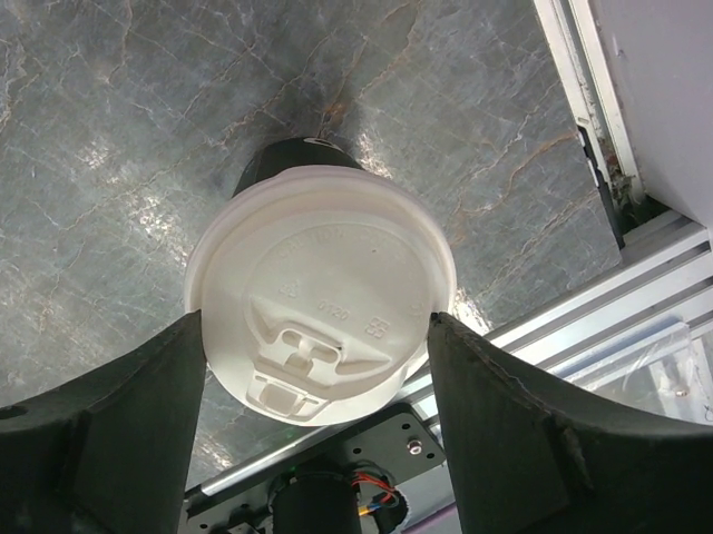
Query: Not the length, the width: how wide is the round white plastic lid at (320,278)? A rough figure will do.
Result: I'd say 8 centimeters.
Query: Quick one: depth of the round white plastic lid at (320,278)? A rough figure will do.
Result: About 14 centimeters from the camera.
